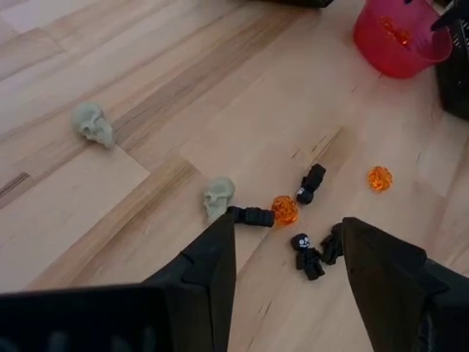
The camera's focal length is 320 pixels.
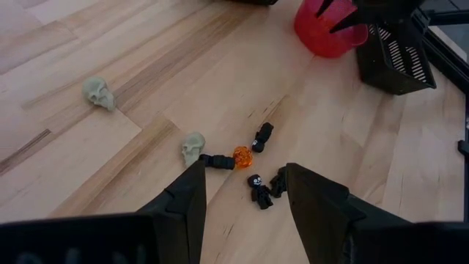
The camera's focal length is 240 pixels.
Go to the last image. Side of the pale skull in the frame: left.
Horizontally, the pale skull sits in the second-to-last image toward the left.
